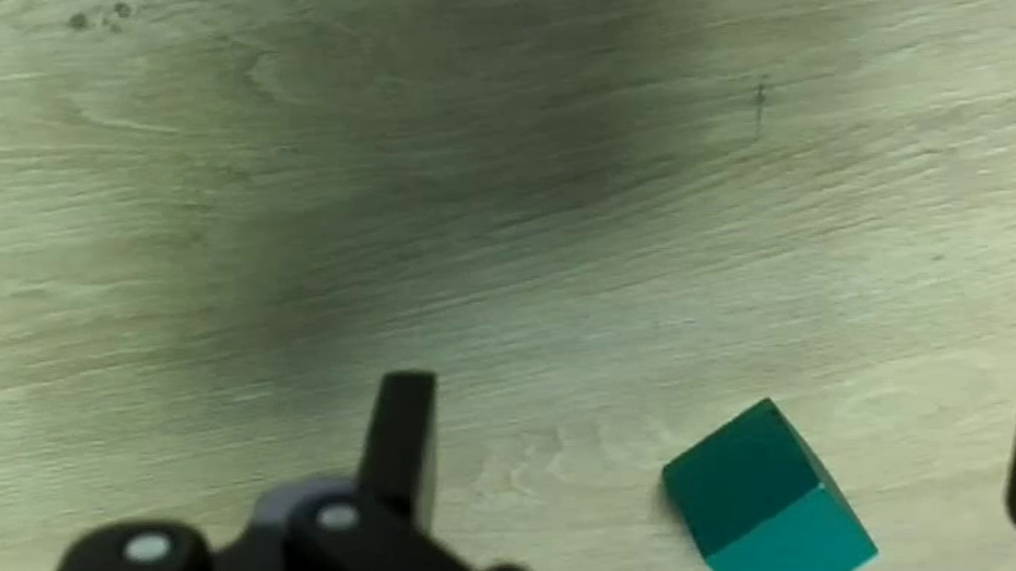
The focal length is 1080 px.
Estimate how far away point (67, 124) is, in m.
0.305
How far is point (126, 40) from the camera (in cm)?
29.5
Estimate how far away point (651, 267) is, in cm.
37.0
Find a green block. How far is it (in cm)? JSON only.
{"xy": [777, 533], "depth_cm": 38.2}
